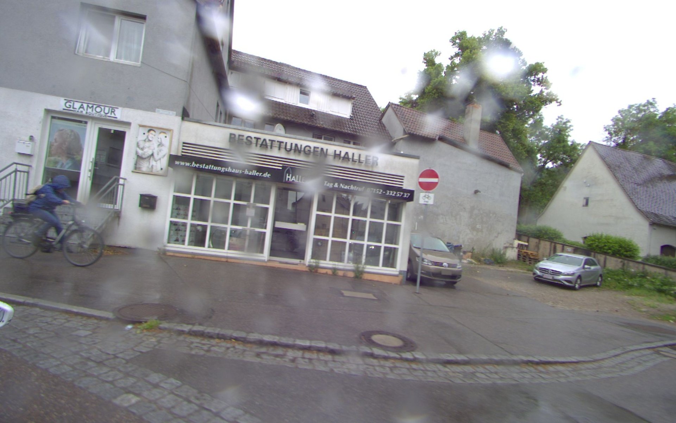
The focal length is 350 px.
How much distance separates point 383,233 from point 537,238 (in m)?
18.7

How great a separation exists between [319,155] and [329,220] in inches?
75.9

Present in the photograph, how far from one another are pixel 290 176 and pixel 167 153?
3.48 m

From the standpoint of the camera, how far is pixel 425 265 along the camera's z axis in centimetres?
1121

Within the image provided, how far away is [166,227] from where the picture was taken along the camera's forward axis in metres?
9.31

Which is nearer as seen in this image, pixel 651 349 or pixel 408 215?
pixel 651 349

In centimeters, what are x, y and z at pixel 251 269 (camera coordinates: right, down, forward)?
(-228, 120, 904)

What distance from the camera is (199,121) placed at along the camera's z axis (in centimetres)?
1204

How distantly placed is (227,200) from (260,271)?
8.17 ft

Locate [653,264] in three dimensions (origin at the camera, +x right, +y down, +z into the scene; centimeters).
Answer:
(1547, 206, 1712)

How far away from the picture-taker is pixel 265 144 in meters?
10.1

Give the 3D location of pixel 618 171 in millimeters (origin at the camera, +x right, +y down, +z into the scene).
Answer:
(20996, -3585, 26142)

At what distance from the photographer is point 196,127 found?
9.84m

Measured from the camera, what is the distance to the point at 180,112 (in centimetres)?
972

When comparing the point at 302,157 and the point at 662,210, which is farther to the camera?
the point at 662,210

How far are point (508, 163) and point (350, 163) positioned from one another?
16.9 m

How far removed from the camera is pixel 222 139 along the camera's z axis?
392 inches

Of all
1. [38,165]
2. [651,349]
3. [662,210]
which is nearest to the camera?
[651,349]

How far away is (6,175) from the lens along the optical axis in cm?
900

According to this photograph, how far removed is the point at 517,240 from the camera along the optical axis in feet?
78.4

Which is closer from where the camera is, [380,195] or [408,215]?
[380,195]

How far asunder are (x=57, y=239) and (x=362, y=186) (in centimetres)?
704

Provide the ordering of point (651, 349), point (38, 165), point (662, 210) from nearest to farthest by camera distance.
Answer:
point (651, 349)
point (38, 165)
point (662, 210)
